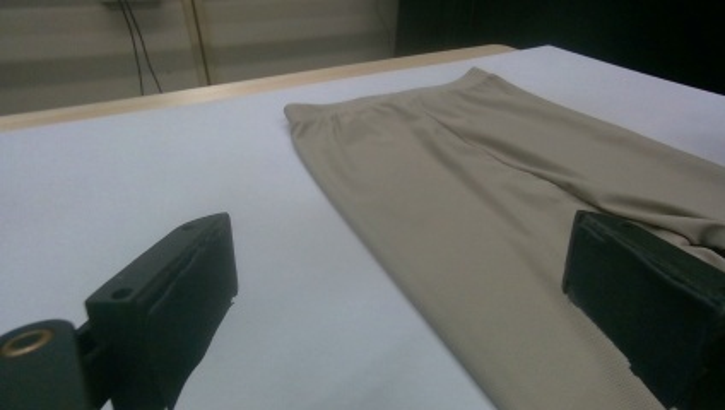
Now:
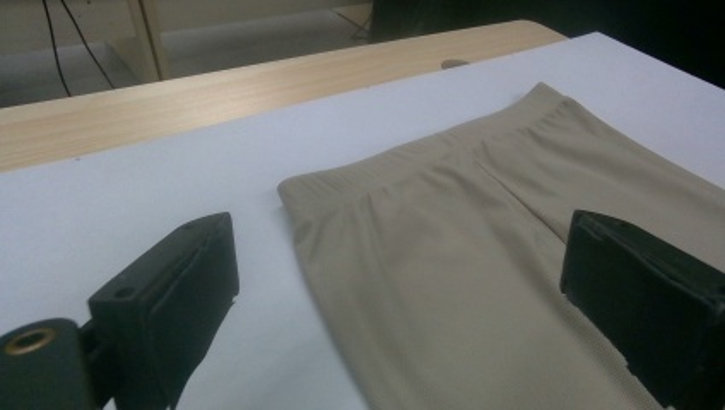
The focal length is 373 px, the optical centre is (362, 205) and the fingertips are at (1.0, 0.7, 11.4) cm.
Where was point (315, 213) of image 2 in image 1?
[303, 118]
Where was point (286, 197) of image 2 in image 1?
[287, 111]
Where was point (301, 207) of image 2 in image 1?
[295, 115]
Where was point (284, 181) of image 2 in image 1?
[287, 104]
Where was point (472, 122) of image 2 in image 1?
[417, 87]
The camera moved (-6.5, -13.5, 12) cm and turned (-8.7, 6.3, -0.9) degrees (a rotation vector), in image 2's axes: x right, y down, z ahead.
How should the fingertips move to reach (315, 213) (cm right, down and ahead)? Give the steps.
Same point in image 1: (303, 118)
Lens distortion: small
Corrected for the turn = (303, 118) rotated by (8.7, -6.3, 0.9) degrees = (258, 51)
Parallax in y = 51 - 213 = -162 px
Pixels from centre = 51 - 205 = -154 px
Depth = (focal length × move down - pixels from centre × move ahead) / parallax = (373 × (-13.5) - (-154) × 12) / (-162) = (-5035.5 - (-1848)) / (-162) = -3187.5 / (-162) = 19.7 cm
Right of the camera = (x - centre x) × depth / focal length = (315 - 362) × 19.7 / 373 = -2.5 cm
Down from the camera = (y - centre y) × depth / focal length = (213 - 205) × 19.7 / 373 = 0.4 cm
Offset = (right, down, depth) - fingertips = (-2.5, 0.4, 19.7) - (1.0, 0.7, 11.4) = (-3.5, -0.3, 8.3) cm
Would closing now pinch that exact spot? no
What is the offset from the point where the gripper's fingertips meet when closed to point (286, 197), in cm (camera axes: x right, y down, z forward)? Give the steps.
Same point in image 1: (287, 111)
Lens distortion: small
Corrected for the turn = (287, 111) rotated by (8.7, -6.3, 0.9) degrees = (240, 42)
Parallax in y = 42 - 197 = -155 px
Pixels from centre = 42 - 205 = -163 px
Depth = (focal length × move down - pixels from centre × move ahead) / parallax = (373 × (-13.5) - (-163) × 12) / (-155) = (-5035.5 - (-1956)) / (-155) = -3079.5 / (-155) = 19.9 cm
Right of the camera = (x - centre x) × depth / focal length = (286 - 362) × 19.9 / 373 = -4.1 cm
Down from the camera = (y - centre y) × depth / focal length = (197 - 205) × 19.9 / 373 = -0.4 cm
Offset = (right, down, depth) - fingertips = (-4.1, -0.4, 19.9) - (1.0, 0.7, 11.4) = (-5.1, -1.1, 8.5) cm
Would closing now pinch that exact spot? no
